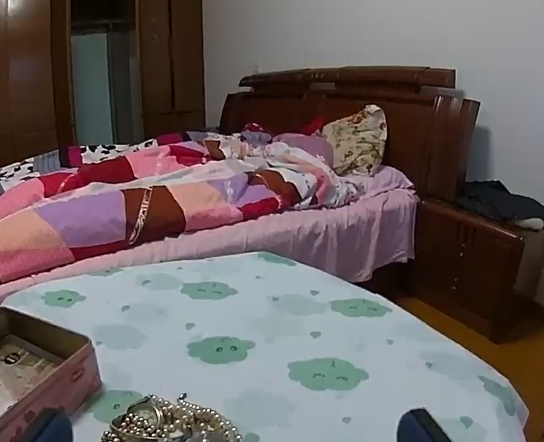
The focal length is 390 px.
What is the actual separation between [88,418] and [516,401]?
16.01 inches

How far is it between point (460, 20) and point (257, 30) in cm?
172.7

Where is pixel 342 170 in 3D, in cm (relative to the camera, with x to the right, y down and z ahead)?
(32.7, -23.9, 178.9)

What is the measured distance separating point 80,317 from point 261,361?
0.736 ft

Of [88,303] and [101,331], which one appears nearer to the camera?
[101,331]

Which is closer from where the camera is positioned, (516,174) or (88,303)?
(88,303)

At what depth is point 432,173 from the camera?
1.685 m

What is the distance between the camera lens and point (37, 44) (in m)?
2.666

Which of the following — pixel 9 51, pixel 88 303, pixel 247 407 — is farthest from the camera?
pixel 9 51

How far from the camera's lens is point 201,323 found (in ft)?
1.337

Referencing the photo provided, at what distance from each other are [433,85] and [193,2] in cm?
271.5

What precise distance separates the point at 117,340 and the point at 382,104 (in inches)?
72.56

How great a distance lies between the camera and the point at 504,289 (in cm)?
131.3

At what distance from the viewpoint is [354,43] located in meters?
2.207

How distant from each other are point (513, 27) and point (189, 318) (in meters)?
1.915

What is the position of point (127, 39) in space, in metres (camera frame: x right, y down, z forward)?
(-1.264, -1.760, 3.217)

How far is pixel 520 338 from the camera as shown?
4.593ft

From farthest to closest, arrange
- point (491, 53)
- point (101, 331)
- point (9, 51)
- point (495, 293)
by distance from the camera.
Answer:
point (9, 51)
point (491, 53)
point (495, 293)
point (101, 331)

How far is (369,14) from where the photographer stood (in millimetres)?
2069

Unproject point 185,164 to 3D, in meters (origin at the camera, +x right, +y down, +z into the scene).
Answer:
(-0.327, -0.224, 1.489)

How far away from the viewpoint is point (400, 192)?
5.466ft

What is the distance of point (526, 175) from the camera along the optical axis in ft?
5.014

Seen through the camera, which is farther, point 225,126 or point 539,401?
point 225,126
